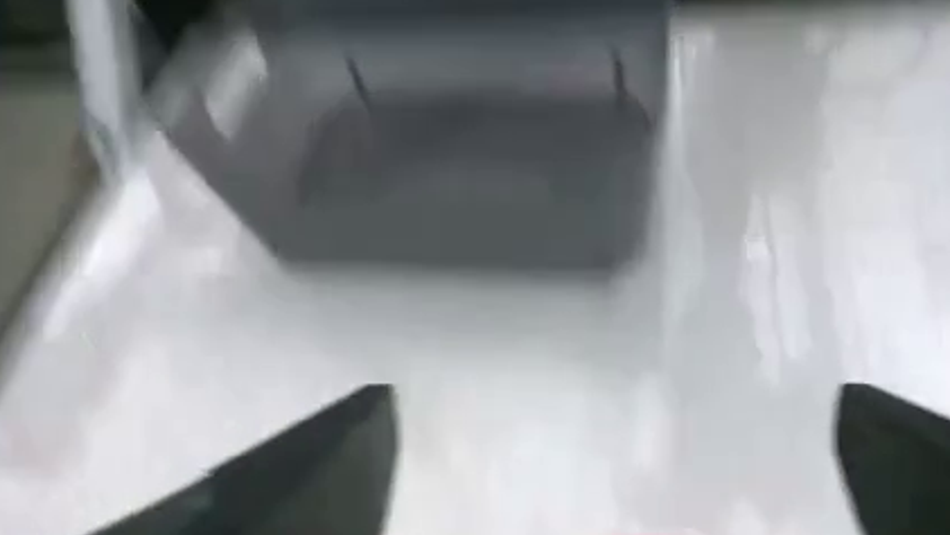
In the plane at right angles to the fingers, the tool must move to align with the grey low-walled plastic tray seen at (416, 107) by 85 mm left and 8 mm up.
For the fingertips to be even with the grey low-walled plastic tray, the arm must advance 309 mm.
